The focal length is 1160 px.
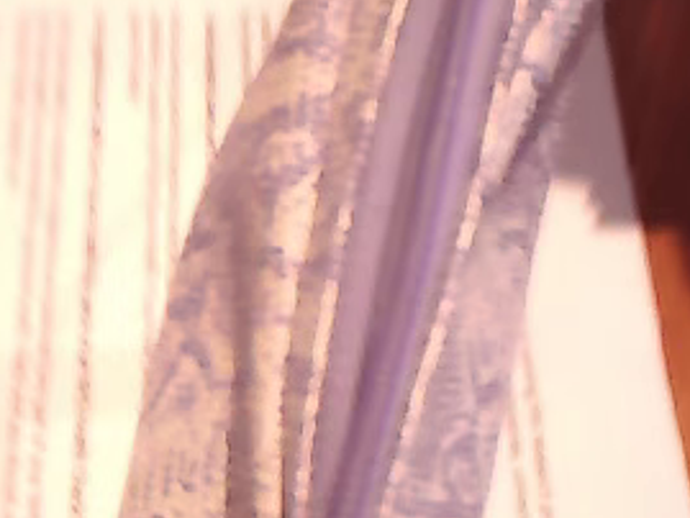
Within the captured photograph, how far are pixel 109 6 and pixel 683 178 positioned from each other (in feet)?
0.442

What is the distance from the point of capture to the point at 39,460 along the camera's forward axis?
213mm

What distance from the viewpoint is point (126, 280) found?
0.235m

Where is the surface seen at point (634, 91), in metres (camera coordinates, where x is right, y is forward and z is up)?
(0.065, 0.274, 0.037)

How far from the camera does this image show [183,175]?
24.9 centimetres

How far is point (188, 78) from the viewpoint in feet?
0.865

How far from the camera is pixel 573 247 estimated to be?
24.9cm

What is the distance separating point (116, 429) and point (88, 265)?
1.46 inches

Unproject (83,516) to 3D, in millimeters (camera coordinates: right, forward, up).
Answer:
(-48, 209, -47)

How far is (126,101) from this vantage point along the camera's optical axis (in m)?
0.259

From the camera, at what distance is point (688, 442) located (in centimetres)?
23.0

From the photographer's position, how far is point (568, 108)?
269 mm

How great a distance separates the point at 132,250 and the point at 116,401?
3.4 cm
